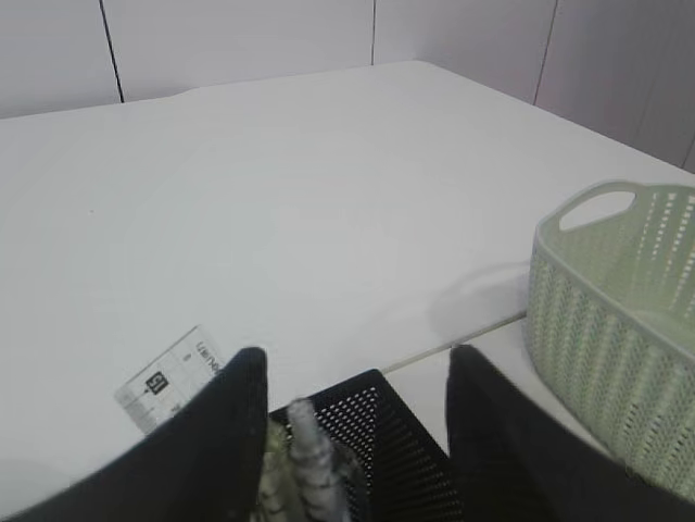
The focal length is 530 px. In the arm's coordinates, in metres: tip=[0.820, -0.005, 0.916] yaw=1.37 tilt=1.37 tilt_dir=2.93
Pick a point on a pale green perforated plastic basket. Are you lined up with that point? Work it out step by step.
Pale green perforated plastic basket: pixel (608, 327)
Spot straight below the gripper: below the picture
Error right in the picture ≈ 0.120 m
Error up in the picture ≈ 0.104 m
Picture right, in the arm's axes = (cos(yaw), sin(yaw)) = (cos(1.37), sin(1.37)) = (0.199, 0.980)
Picture up, in the arm's axes = (-sin(yaw), cos(yaw)) = (-0.980, 0.199)
Move = error right × picture right + error up × picture up = 0.120 × (0.199, 0.980) + 0.104 × (-0.980, 0.199) = (-0.078, 0.138) m
New position = tip + move = (0.820, -0.005) + (-0.078, 0.138) = (0.742, 0.133) m
Length of the move = √((-0.078)² + 0.138²) = 0.159 m
Lined up (within 0.02 m)? 0.159 ≥ 0.02, so no
